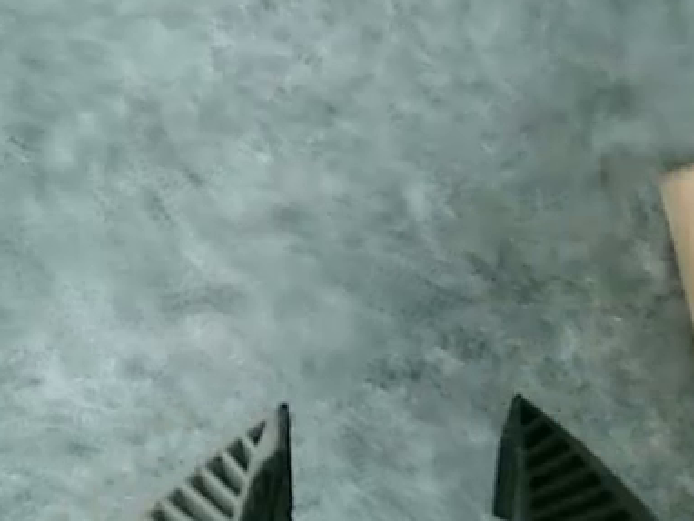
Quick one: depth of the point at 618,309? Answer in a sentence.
In this image, the depth of the point at 618,309 is roughly 6.4 inches.
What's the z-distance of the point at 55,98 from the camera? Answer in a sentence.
The camera is separated from the point at 55,98 by 6.6 inches.
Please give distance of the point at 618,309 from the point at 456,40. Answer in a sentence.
The 3D distance between the point at 618,309 and the point at 456,40 comes to 2.4 inches.
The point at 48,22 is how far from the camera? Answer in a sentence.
Judging by eye, the point at 48,22 is 6.5 inches from the camera.
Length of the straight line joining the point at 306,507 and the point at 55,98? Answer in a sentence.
From the point at 306,507 to the point at 55,98 it is 3.7 inches.
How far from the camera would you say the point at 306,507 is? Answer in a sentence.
The camera is separated from the point at 306,507 by 6.4 inches.
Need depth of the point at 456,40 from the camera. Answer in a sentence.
The point at 456,40 sits 6.5 inches from the camera.
